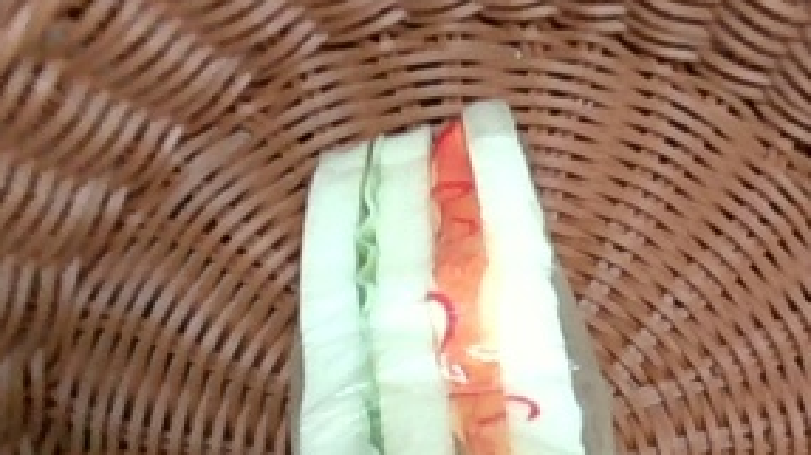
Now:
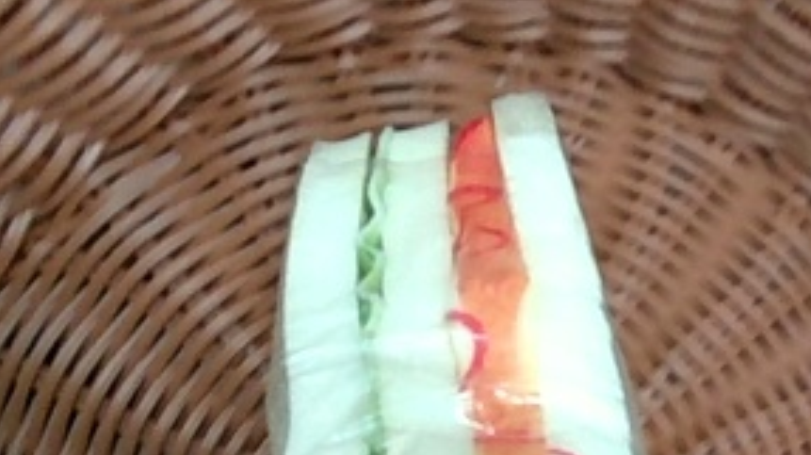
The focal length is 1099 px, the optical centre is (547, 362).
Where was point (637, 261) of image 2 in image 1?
[642, 204]
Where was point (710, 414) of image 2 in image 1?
[712, 333]
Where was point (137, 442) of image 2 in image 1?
[224, 378]
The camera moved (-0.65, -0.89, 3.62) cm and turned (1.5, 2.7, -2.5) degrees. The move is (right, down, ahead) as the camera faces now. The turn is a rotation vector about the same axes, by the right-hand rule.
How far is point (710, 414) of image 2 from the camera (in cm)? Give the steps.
Same point in image 1: (712, 333)
Lens distortion: small
Corrected for the turn = (712, 333) rotated by (-1.5, -2.7, 2.5) degrees = (660, 368)
Shift in x = 660 − 710 = -50 px
Pixels from centre = 660 − 547 = 113 px
Depth = (focal length × move right − pixels from centre × move ahead) / shift = (1099 × (-0.65) − 113 × 3.62) / (-50) = (-714.35 − 409.06) / (-50) = -1123.41 / (-50) = 22.5 cm
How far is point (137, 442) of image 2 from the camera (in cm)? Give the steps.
Same point in image 1: (224, 378)
Lens distortion: small
Corrected for the turn = (224, 378) rotated by (-1.5, -2.7, 2.5) degrees = (166, 392)
Shift in y = 392 − 442 = -50 px
Pixels from centre = 392 − 362 = 30 px
Depth = (focal length × move down − pixels from centre × move ahead) / shift = (1099 × (-0.89) − 30 × 3.62) / (-50) = (-978.11 − 108.6) / (-50) = -1086.71 / (-50) = 21.7 cm
